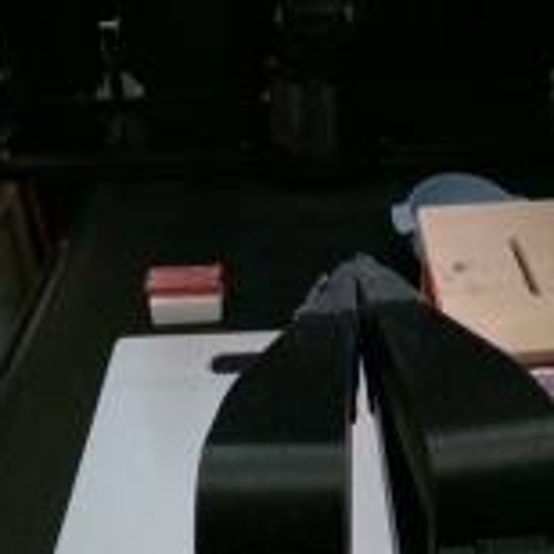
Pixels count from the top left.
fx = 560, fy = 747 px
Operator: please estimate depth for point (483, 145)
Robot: 78.6 centimeters or so.
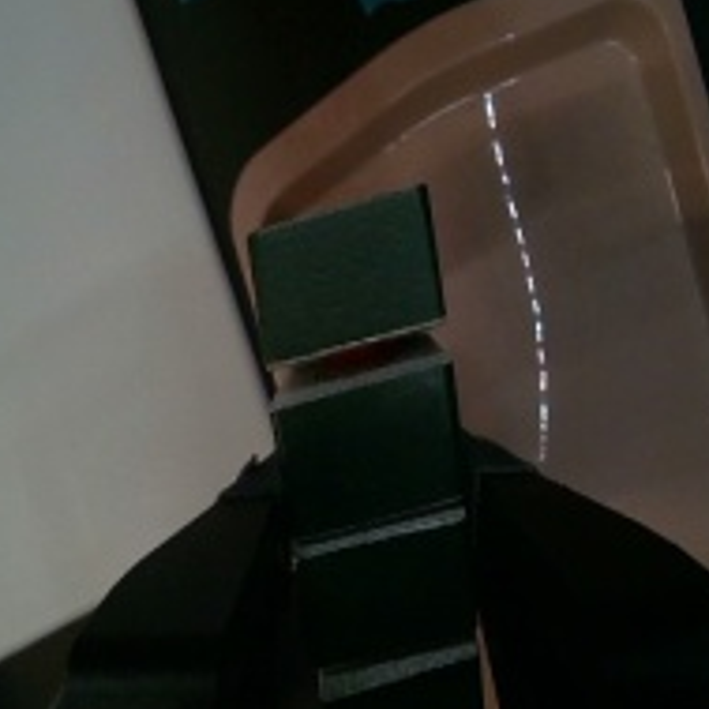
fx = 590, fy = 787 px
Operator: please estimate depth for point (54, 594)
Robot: 22.4 centimeters or so.
